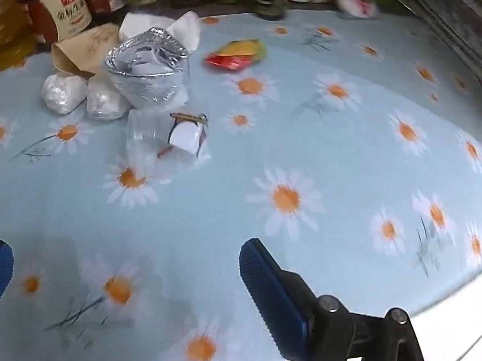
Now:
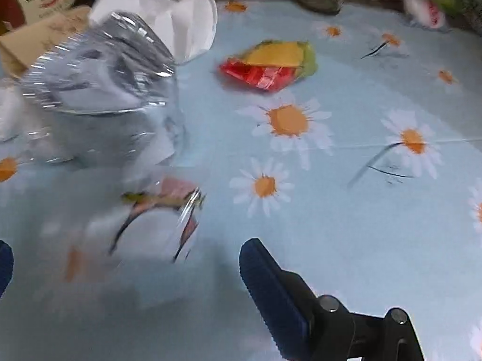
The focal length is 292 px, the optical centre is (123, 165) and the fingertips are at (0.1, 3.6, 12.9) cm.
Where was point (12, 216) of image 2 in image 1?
[81, 158]
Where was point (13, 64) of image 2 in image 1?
[63, 63]
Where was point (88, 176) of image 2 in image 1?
[144, 114]
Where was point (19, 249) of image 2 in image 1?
[91, 175]
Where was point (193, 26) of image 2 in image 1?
[187, 35]
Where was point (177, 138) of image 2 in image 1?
[189, 93]
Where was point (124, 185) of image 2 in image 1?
[168, 111]
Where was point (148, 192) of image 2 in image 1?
[181, 113]
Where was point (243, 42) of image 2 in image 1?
[217, 43]
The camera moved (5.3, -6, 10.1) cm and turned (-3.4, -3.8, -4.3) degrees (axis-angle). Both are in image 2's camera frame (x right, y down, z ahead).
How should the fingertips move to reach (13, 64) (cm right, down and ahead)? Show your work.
Same point in image 1: (63, 63)
Lens distortion: too large to triangulate
Depth ≈ 22.5 cm
Right of the camera ≈ -9.5 cm
Down from the camera ≈ -8.6 cm
Offset = (right, down, depth) - fingertips = (-9.5, -8.6, 22.5) - (0.1, 3.6, 12.9) = (-9.6, -12.2, 9.6) cm
Between the fingers? no
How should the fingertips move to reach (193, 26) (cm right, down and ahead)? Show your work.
Same point in image 1: (187, 35)
Lens distortion: too large to triangulate
Depth ≈ 19.0 cm
Right of the camera ≈ 5.0 cm
Down from the camera ≈ -10.1 cm
Offset = (right, down, depth) - fingertips = (5.0, -10.1, 19.0) - (0.1, 3.6, 12.9) = (4.9, -13.7, 6.1) cm
Between the fingers? no
